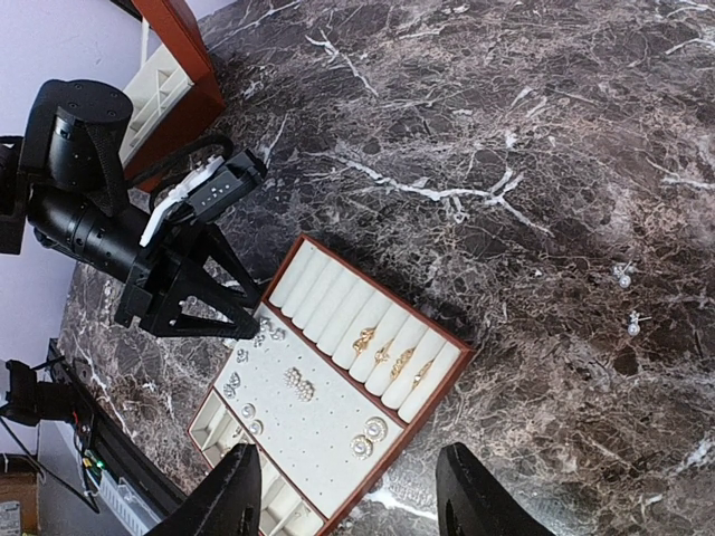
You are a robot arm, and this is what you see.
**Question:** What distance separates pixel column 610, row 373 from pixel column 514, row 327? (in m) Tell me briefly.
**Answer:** Somewhere around 0.067 m.

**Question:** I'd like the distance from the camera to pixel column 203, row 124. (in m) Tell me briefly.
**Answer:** About 0.449 m.

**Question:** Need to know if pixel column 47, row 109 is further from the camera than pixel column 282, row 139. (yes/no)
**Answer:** no

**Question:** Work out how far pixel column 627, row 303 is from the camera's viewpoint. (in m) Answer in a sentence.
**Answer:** The camera is 0.185 m from pixel column 627, row 303.

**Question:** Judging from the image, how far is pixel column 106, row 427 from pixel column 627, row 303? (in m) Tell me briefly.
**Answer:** About 0.587 m.

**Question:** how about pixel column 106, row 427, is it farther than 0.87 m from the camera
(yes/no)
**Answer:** no

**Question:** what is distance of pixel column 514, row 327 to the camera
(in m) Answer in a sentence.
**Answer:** I'd estimate 0.218 m.

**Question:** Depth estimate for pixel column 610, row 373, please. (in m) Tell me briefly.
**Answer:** 0.181 m from the camera.

